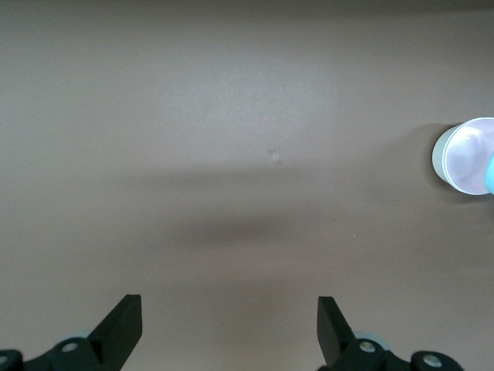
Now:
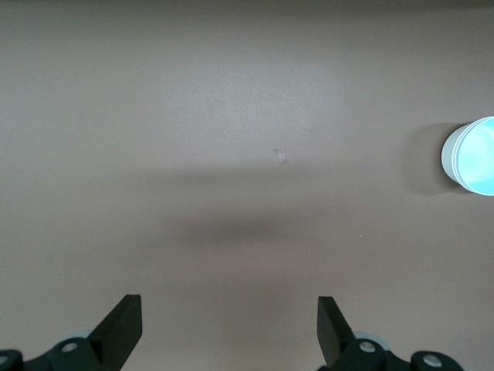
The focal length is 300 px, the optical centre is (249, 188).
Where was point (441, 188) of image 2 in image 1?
[432, 188]
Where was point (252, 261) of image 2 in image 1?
[246, 261]
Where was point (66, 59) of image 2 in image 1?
[58, 59]
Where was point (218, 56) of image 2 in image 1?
[211, 56]
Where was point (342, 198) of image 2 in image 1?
[335, 198]
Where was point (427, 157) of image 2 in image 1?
[418, 157]
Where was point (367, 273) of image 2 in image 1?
[361, 273]
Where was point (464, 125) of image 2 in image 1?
[454, 126]
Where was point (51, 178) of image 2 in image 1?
[43, 180]
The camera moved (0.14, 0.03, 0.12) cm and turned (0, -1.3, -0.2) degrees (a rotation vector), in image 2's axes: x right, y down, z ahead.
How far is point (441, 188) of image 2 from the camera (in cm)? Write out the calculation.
In image 1: (432, 188)
Lens distortion: small
Corrected for the turn = (432, 188) rotated by (0, 1.3, 0.2) degrees = (441, 189)
Shift in y = 189 - 188 = 1 px, too small to triangulate
Depth: about 51.5 cm
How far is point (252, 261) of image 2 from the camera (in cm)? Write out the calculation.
In image 1: (246, 261)
Lens distortion: small
Corrected for the turn = (246, 261) rotated by (0, 1.3, 0.2) degrees = (253, 261)
Shift in x = 253 - 252 = 1 px, too small to triangulate
Depth: about 53.4 cm
